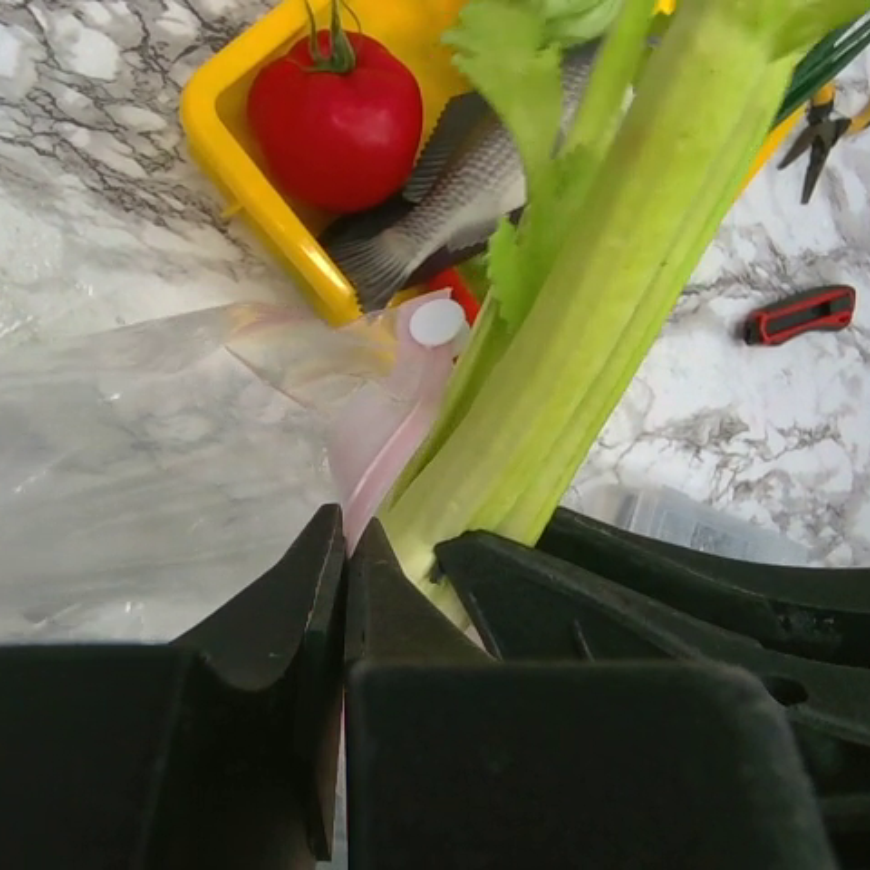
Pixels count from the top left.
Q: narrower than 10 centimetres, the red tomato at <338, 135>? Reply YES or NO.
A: YES
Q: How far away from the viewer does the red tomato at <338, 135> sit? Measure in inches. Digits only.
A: 11.8
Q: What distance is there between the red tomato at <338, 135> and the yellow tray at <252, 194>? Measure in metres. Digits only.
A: 0.045
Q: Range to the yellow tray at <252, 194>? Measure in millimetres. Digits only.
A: 295
